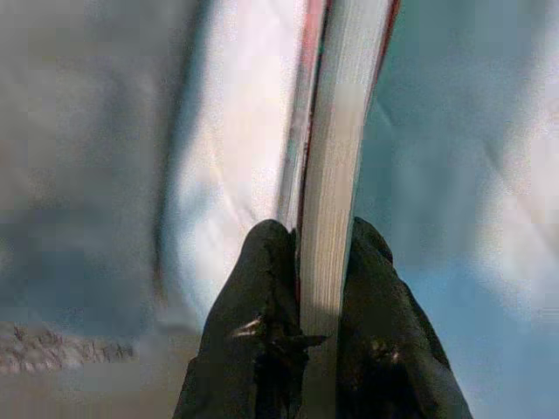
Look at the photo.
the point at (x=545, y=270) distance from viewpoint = 12 cm.
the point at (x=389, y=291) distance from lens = 7 cm.
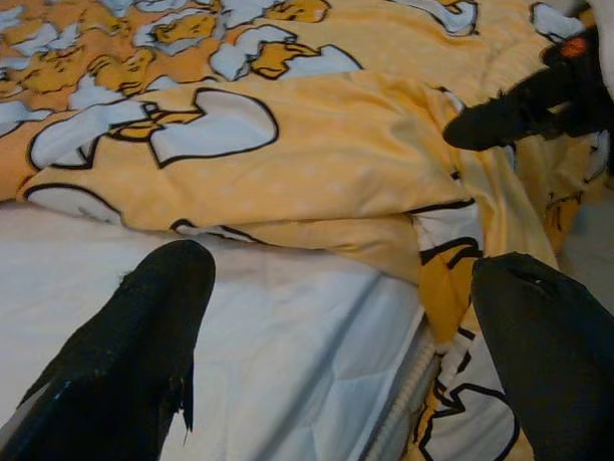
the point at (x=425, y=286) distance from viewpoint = 35 cm.
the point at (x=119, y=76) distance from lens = 62 cm.
